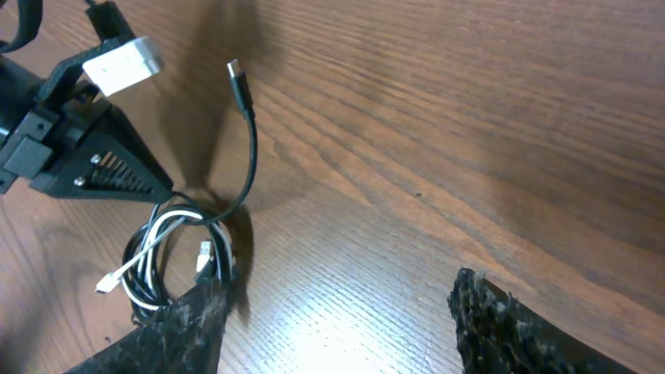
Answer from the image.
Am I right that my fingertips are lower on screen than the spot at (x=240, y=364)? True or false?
False.

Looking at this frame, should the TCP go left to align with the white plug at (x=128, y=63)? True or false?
True.

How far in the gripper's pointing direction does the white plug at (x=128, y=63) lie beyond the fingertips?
0.156 metres.

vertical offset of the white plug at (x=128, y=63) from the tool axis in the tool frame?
Up by 0.053 metres.

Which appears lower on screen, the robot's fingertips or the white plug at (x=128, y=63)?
The robot's fingertips.

